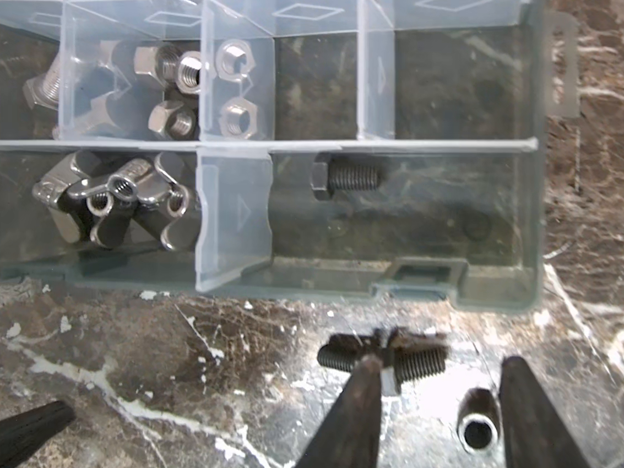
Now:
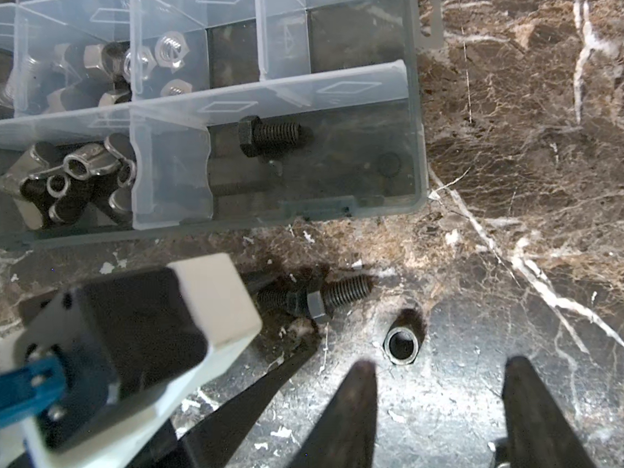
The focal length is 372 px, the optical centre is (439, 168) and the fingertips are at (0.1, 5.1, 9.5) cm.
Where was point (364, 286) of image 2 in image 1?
[439, 361]
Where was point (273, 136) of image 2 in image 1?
[350, 183]
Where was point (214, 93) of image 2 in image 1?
[301, 144]
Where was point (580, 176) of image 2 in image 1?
out of view
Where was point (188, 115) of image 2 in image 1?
[256, 149]
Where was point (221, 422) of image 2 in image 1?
out of view
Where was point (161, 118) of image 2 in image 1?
[228, 155]
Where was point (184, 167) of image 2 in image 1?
[247, 208]
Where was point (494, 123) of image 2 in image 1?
[605, 194]
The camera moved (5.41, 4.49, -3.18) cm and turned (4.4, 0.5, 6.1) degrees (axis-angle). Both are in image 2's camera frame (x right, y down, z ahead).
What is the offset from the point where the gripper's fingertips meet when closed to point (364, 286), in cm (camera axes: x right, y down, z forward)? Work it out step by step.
Same point in image 1: (439, 361)
Lens distortion: small
With the camera's turn undone = (439, 361) rotated by (-4.4, -0.5, -6.1) degrees = (459, 398)
Parallax in y = 398 - 286 = 112 px
Pixels from centre = 398 - 168 = 230 px
Depth = (focal length * move down - pixels from centre * move ahead) / parallax = (372 * 4.49 - 230 * (-3.18)) / 112 = (1670.28 - (-731.4)) / 112 = 2401.68 / 112 = 21.4 cm
Right of the camera ~ -4.3 cm
Down from the camera ~ 6.3 cm
Offset = (right, down, depth) - fingertips = (-4.3, 6.3, 21.4) - (0.1, 5.1, 9.5) = (-4.4, 1.2, 11.9) cm
If I closed now, would that point be between the fingertips? no
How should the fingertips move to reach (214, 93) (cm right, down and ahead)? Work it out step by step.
Same point in image 1: (301, 144)
Lens distortion: small
With the camera's turn undone = (301, 144) rotated by (-4.4, -0.5, -6.1) degrees = (297, 188)
Parallax in y = 188 - 93 = 95 px
Pixels from centre = 188 - 168 = 20 px
Depth = (focal length * move down - pixels from centre * move ahead) / parallax = (372 * 4.49 - 20 * (-3.18)) / 95 = (1670.28 - (-63.6)) / 95 = 1733.88 / 95 = 18.3 cm
Right of the camera ~ -11.1 cm
Down from the camera ~ -3.4 cm
Offset = (right, down, depth) - fingertips = (-11.1, -3.4, 18.3) - (0.1, 5.1, 9.5) = (-11.2, -8.5, 8.8) cm
If I closed now, would that point be between the fingertips? no
